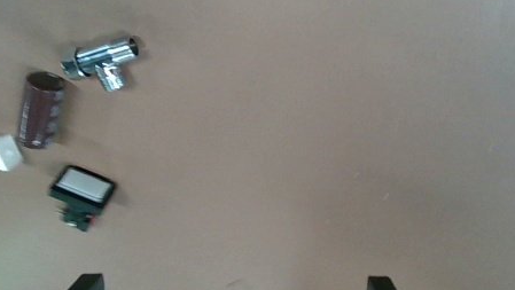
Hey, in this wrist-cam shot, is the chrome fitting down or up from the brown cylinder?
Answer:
up
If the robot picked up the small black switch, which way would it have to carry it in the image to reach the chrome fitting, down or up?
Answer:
up
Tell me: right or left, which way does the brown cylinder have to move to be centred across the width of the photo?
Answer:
right
